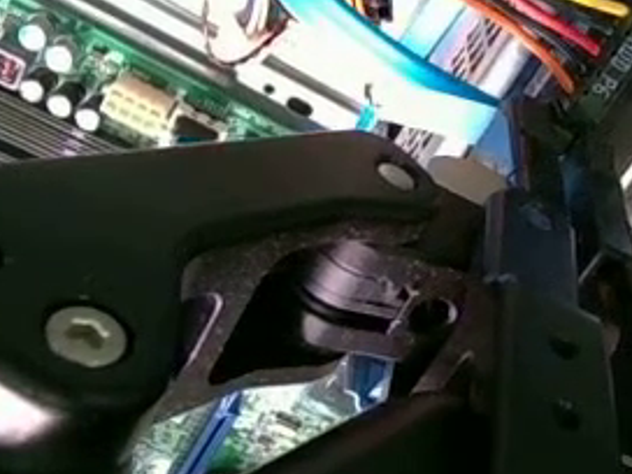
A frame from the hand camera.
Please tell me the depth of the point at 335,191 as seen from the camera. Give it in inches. Approximately 4.1in.
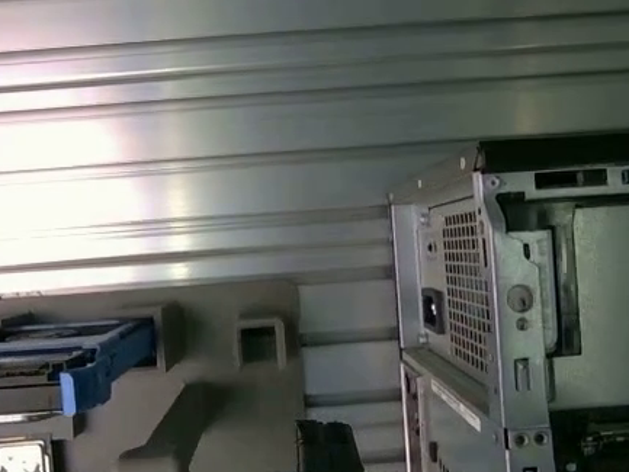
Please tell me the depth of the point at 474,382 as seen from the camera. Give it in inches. Approximately 10.7in.
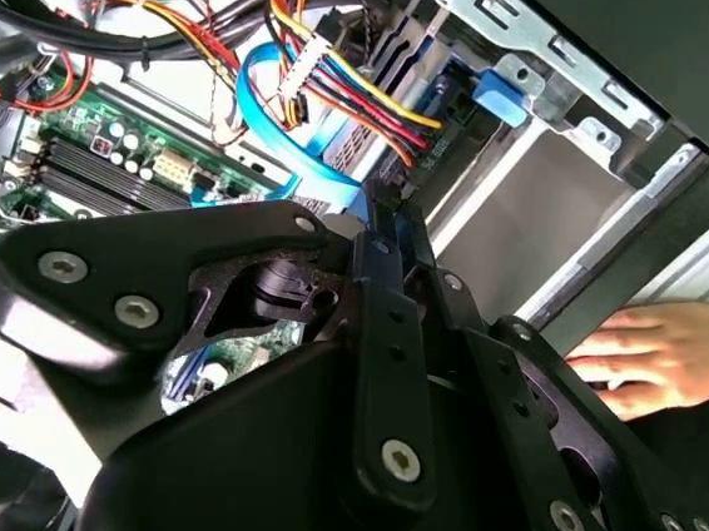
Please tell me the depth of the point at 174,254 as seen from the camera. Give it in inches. Approximately 3.3in.
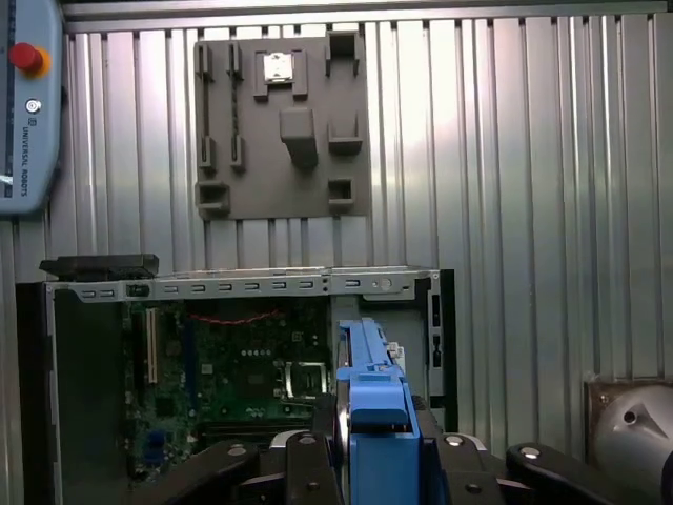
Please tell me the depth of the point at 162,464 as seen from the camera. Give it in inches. Approximately 19.3in.
